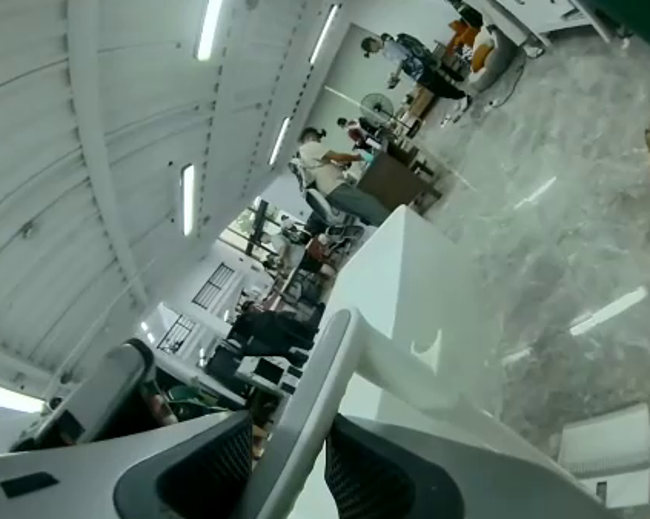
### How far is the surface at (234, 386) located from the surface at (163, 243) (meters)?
2.70 m

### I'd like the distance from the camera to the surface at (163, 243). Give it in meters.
3.22 m

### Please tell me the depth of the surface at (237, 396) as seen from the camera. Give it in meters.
3.30 m

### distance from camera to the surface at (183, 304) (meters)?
3.46 m

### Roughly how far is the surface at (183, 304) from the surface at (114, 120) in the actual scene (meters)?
2.94 m

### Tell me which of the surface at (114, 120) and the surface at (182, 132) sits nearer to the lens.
the surface at (114, 120)

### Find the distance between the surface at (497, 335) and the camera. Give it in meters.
0.91 m

